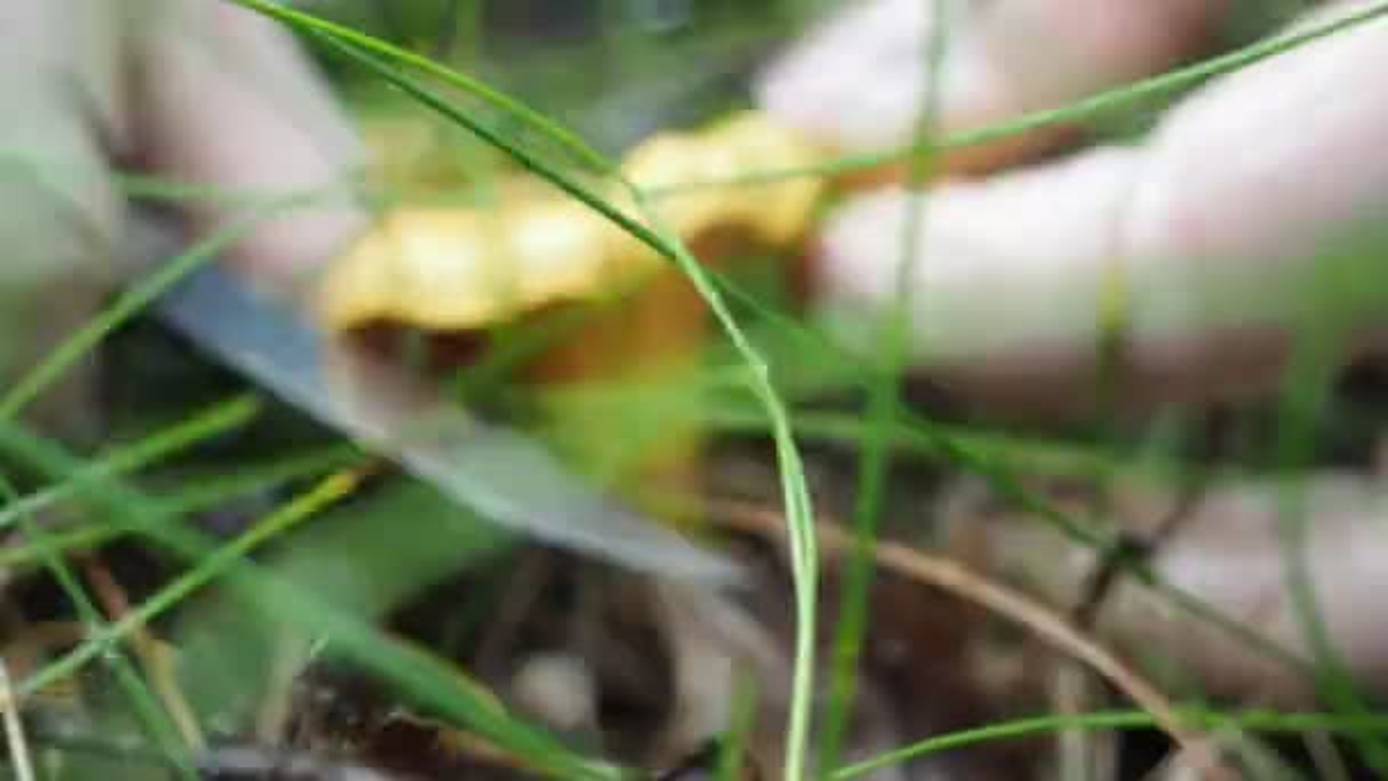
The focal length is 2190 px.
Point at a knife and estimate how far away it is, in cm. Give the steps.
Position in the image: (414, 421)
Edge pixels: (131, 243), (738, 581)
Size in pixels = sqrt((738 - 131)^2 + (581 - 243)^2) = 695 px
Physical size: about 6.4 cm
Distance = focal length * physical size / size in pixels = 2190 * 6.4 / 695 = 20.2 cm
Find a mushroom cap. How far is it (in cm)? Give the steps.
Position in the image: (571, 236)
Edge pixels: (316, 309), (822, 158)
Size in pixels = sqrt((822 - 316)^2 + (309 - 158)^2) = 528 px
Physical size: about 5.1 cm
Distance = focal length * physical size / size in pixels = 2190 * 5.1 / 528 = 21.2 cm
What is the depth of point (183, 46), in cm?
22.7
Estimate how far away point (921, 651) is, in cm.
21.9
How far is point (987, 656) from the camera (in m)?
0.218
